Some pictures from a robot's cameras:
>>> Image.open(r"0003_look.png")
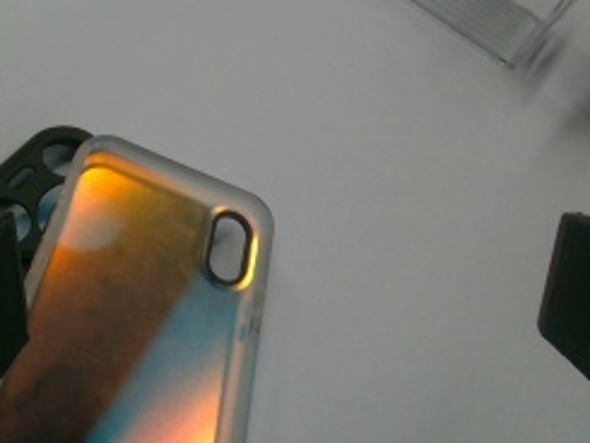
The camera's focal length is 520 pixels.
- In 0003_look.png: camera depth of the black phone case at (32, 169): 17.4 centimeters
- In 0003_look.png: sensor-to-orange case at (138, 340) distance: 15.6 centimeters
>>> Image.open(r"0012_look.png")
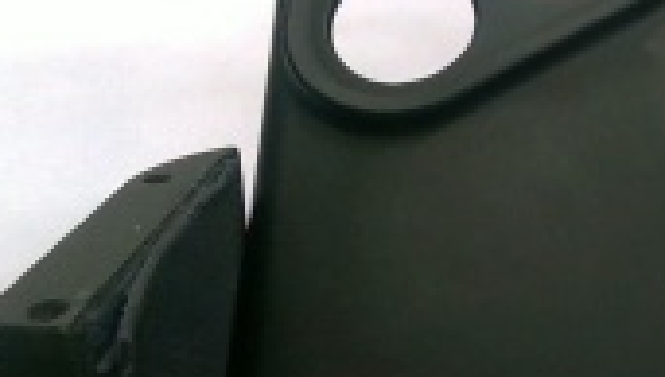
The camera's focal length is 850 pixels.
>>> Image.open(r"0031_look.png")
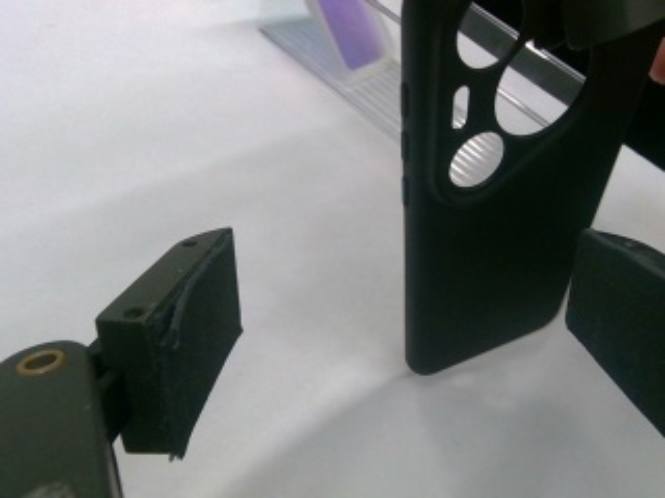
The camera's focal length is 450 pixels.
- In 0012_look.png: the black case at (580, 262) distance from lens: 8.1 centimeters
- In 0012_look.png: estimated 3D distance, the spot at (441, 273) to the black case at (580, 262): 1.4 centimeters
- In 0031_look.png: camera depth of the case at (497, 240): 17.0 centimeters
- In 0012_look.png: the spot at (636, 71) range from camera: 8.8 centimeters
